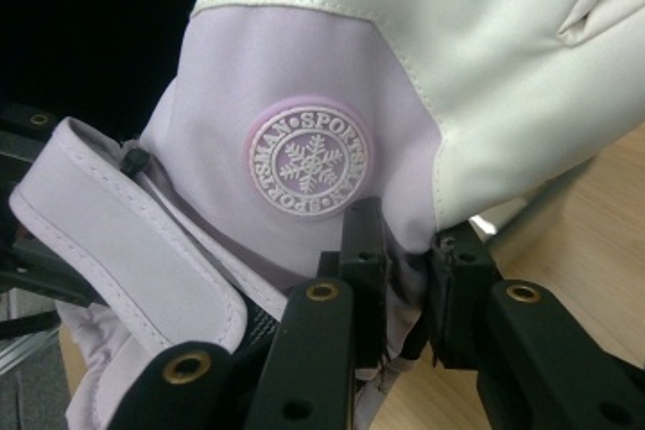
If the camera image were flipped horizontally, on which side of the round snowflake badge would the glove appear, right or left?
left
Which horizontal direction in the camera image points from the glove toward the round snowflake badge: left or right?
left
